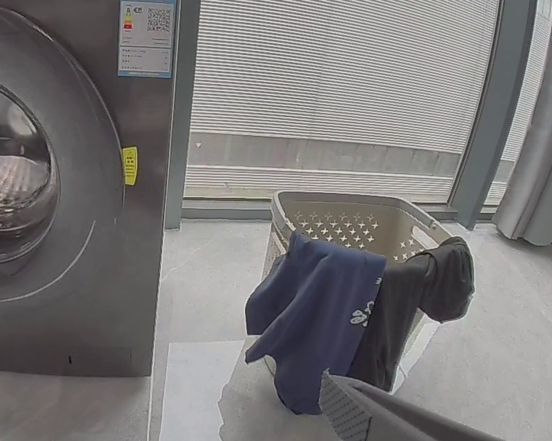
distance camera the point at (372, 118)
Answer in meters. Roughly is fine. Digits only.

1.53

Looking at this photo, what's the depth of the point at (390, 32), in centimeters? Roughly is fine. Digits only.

137

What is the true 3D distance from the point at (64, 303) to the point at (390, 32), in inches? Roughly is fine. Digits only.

58

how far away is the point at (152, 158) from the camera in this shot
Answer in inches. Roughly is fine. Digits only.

18

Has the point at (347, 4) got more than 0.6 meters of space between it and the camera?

yes

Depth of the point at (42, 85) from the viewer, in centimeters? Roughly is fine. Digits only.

35

